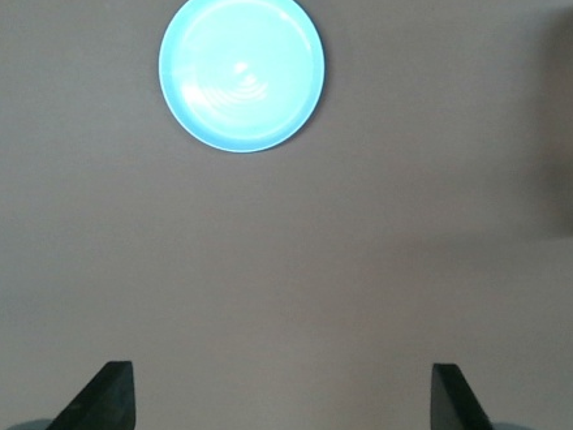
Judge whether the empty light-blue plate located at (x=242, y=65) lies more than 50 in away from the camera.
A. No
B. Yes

A. No

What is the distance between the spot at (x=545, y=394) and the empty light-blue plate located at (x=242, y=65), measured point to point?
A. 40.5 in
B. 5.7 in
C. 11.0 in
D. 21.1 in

D. 21.1 in

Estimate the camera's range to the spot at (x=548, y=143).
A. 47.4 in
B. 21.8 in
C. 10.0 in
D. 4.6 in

B. 21.8 in

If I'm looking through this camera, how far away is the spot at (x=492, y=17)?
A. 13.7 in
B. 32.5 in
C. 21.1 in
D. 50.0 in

C. 21.1 in

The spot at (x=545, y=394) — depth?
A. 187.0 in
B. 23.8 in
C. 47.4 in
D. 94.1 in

B. 23.8 in

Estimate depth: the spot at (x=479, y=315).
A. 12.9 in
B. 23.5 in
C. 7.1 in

B. 23.5 in

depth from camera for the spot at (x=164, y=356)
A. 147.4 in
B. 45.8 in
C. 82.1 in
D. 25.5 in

D. 25.5 in

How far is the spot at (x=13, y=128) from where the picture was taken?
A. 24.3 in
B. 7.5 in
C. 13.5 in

A. 24.3 in

